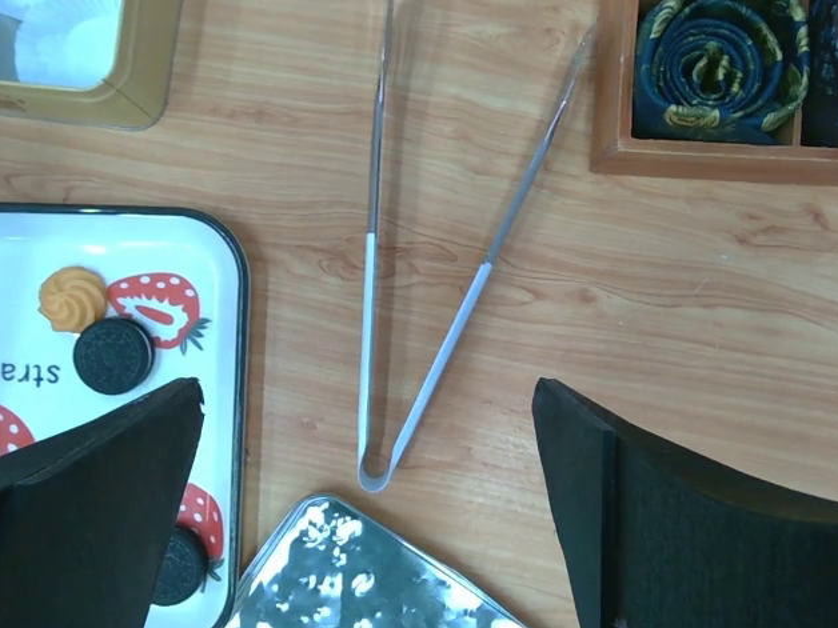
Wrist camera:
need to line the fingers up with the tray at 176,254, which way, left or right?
left
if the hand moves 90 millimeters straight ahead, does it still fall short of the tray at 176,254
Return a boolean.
true
